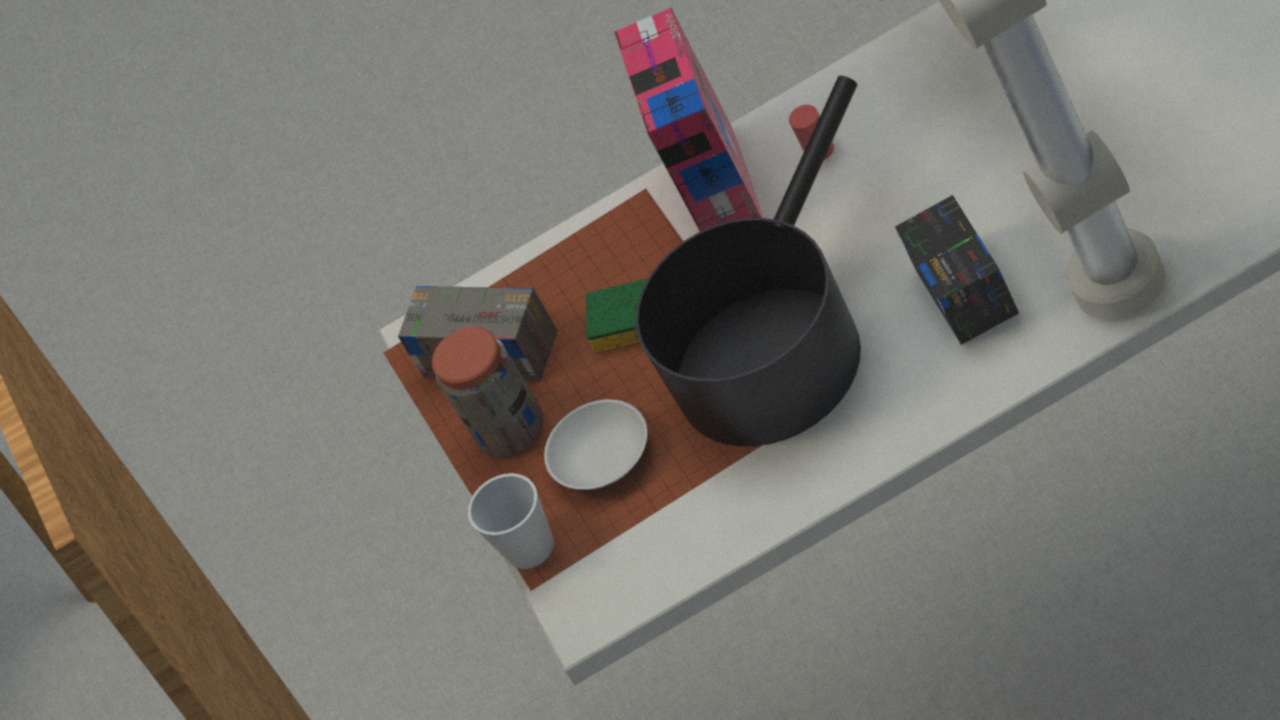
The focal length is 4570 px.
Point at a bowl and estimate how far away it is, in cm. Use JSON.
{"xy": [595, 444], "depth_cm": 457.4}
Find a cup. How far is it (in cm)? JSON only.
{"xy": [512, 520], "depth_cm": 453.0}
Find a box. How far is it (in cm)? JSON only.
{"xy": [686, 121], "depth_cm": 453.5}
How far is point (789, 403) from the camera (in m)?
4.461
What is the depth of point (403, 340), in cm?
466.0
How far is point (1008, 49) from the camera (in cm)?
419.3
